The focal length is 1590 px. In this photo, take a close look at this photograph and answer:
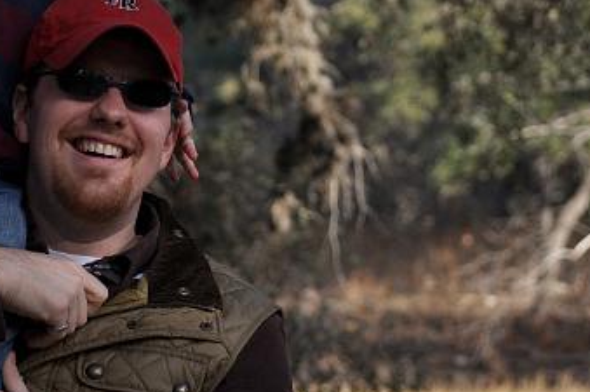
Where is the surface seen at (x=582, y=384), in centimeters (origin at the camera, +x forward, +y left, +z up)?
(1863, -334, -218)

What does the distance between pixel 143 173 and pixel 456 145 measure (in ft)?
87.7

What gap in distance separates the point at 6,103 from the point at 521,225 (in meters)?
23.8

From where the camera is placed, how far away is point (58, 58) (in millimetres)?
2959

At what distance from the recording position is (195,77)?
45.2 meters

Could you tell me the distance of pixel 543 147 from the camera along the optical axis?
85.3 ft

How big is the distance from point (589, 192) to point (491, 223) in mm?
7931

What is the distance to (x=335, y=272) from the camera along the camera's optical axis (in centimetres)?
1338

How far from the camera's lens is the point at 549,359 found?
2272 cm

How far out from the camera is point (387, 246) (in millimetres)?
35334

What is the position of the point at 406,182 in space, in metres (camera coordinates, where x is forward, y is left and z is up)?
(36.88, -2.59, 0.32)

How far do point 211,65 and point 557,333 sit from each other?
24795 mm

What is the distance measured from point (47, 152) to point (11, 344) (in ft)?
1.20

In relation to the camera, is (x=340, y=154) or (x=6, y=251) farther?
(x=340, y=154)

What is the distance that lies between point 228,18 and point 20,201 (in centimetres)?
933

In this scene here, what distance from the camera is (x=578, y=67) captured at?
14238 millimetres

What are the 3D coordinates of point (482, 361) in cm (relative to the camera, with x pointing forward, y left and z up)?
(2321, -273, -240)

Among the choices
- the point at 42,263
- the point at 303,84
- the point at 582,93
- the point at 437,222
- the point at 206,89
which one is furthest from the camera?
the point at 206,89

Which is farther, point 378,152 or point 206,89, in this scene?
point 206,89

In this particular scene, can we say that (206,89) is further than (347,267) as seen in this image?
Yes

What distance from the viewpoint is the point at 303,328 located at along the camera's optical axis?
1208 cm

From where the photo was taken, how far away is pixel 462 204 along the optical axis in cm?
3610

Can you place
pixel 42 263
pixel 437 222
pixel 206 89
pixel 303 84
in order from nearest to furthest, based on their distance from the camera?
pixel 42 263
pixel 303 84
pixel 437 222
pixel 206 89
